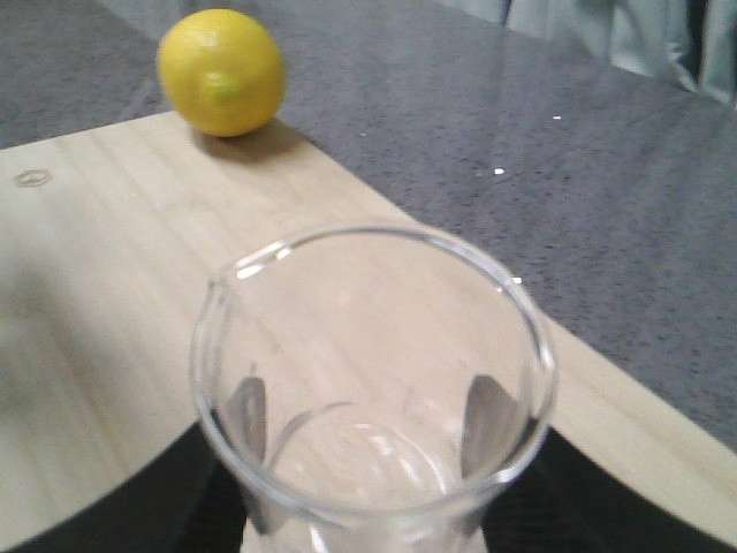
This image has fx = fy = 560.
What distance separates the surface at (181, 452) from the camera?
3 in

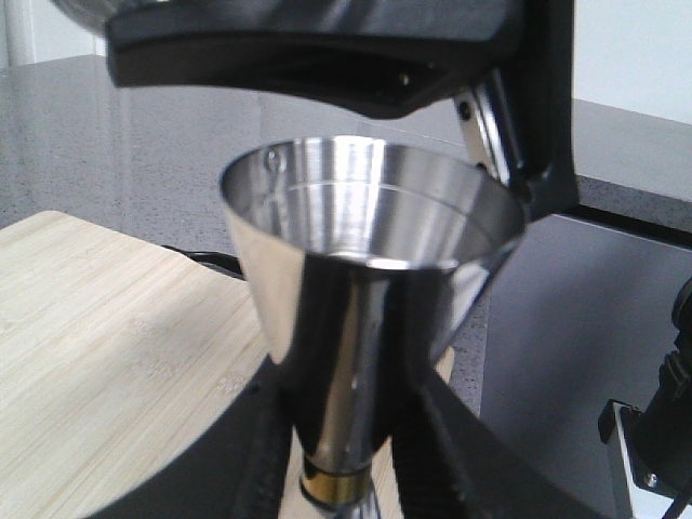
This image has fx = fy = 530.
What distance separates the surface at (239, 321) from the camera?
11 in

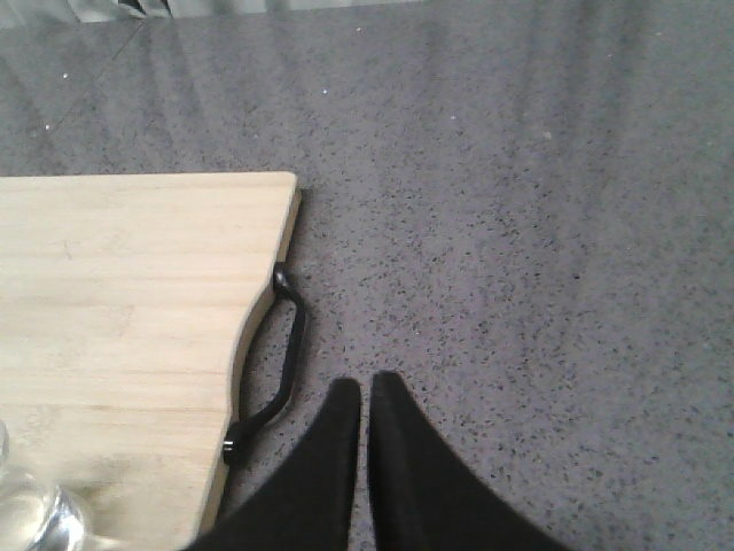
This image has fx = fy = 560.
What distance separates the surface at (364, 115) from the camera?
17 in

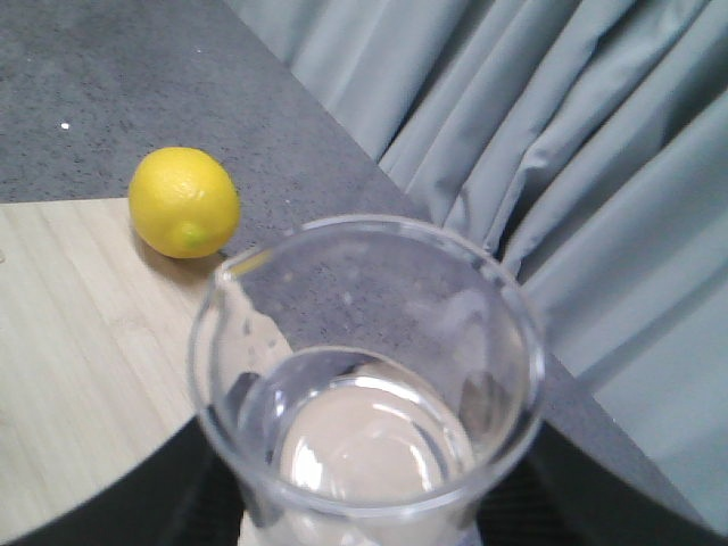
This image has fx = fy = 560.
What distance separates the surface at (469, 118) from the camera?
23 in

